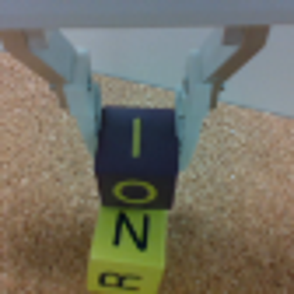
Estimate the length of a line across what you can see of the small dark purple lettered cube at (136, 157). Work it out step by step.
Real span ≈ 3.7 cm
Opposite edges: (96, 157), (176, 157)
Span in pixels = 176 − 96 = 80 px
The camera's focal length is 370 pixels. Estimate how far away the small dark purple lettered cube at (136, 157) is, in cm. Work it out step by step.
Distance from the camera = focal length × real span / span in pixels = 370 × 3.7 / 80 = 17.1 cm
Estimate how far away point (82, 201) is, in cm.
22.4
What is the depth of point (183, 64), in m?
0.319
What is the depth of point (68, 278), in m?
0.189
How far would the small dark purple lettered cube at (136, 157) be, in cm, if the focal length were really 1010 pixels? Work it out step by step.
Distance from the camera = focal length × real span / span in pixels = 1010 × 3.7 / 80 = 46.7 cm
